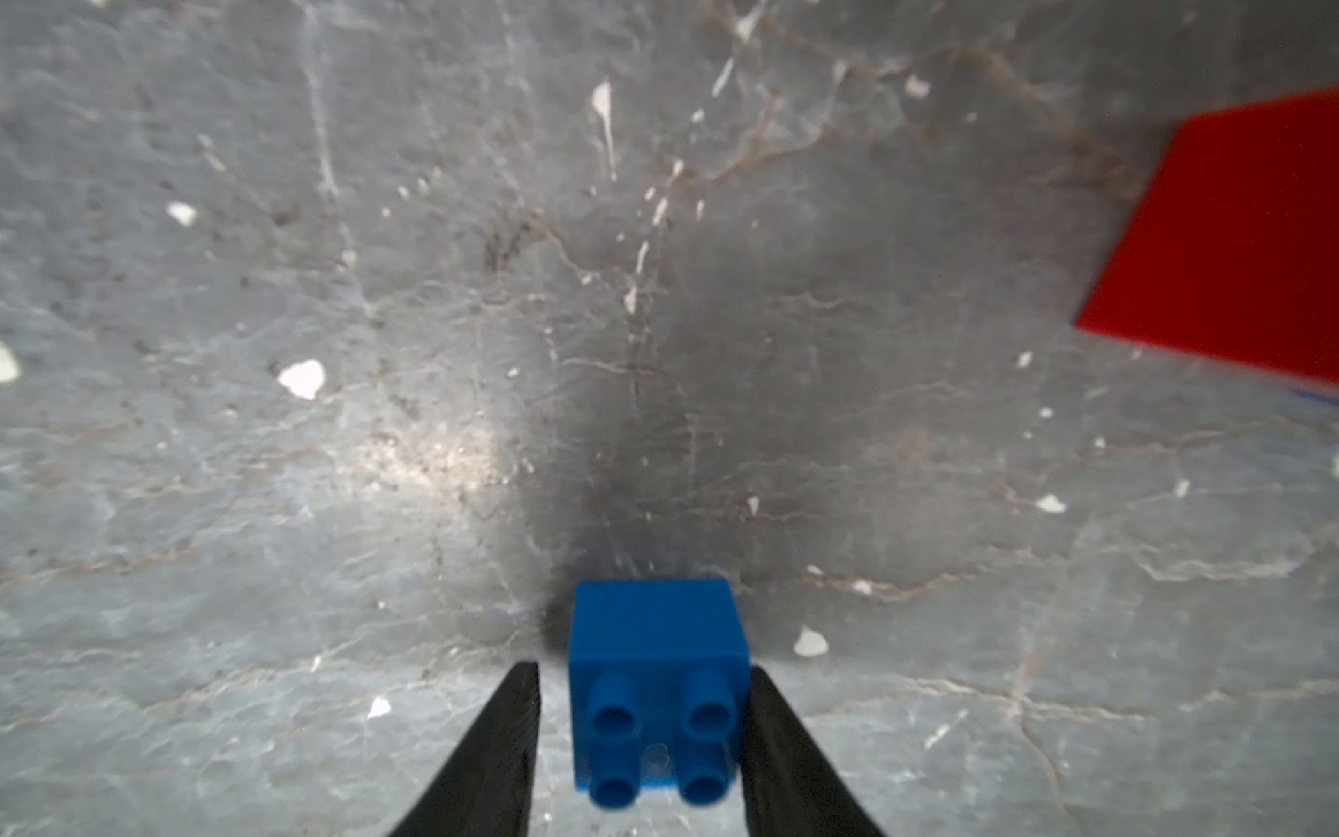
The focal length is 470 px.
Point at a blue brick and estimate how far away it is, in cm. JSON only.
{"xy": [657, 660], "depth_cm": 8.0}
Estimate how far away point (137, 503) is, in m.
0.09
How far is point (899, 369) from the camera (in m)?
0.08
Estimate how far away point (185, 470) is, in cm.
8.5
